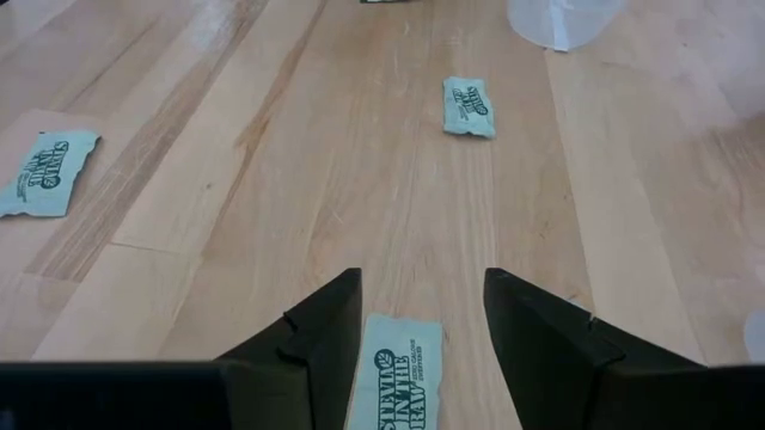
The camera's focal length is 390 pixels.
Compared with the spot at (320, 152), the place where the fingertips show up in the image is lower.
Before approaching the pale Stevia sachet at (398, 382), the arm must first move 0.2in to the left and 2.6in down.
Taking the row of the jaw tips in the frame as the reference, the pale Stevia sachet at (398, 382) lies below it.
